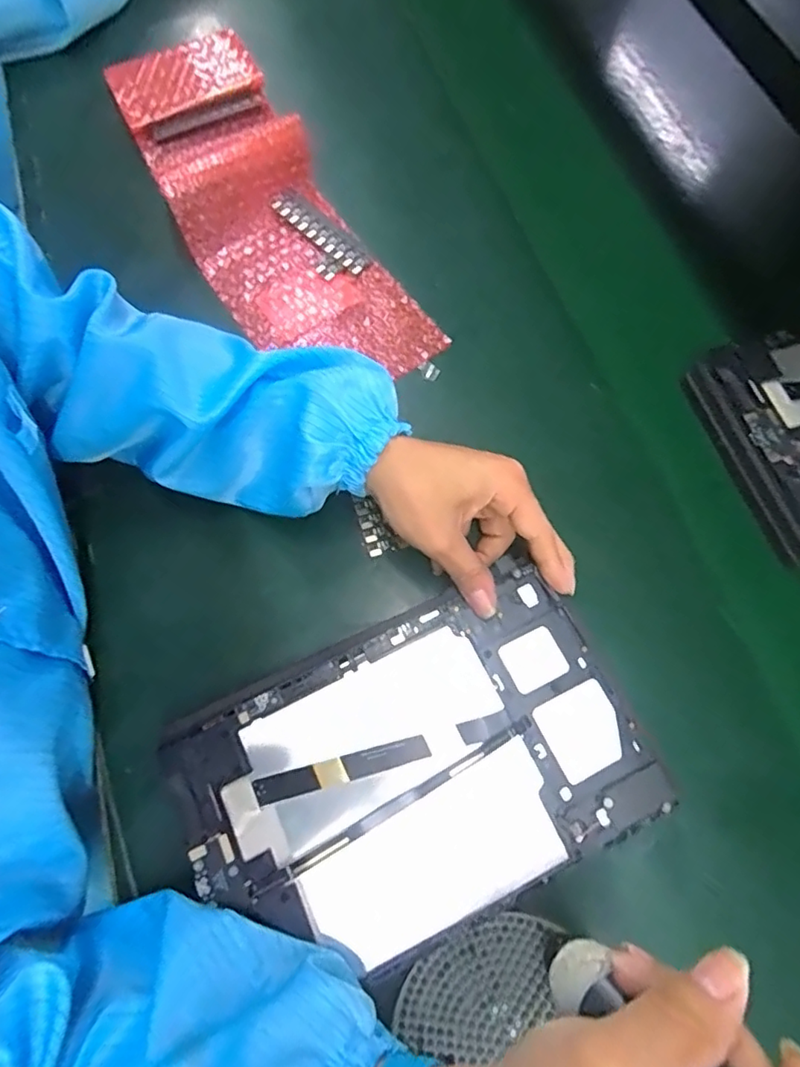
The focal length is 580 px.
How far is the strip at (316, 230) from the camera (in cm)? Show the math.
Edges: (289, 192), (353, 277)
Physical size ~ 8.5 cm
Size in the image = sqrt((353 - 289)**2 + (277 - 192)**2) = 106 px
Depth = focal length * physical size / size in the image = 580 * 8.5 / 106 = 46.5 cm
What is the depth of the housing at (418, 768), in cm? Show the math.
Edges: (197, 895), (595, 663)
Physical size ~ 24.6 cm
Size in the image = sqrt((595 - 197)**2 + (895 - 663)**2) = 461 px
Depth = focal length * physical size / size in the image = 580 * 24.6 / 461 = 31.0 cm
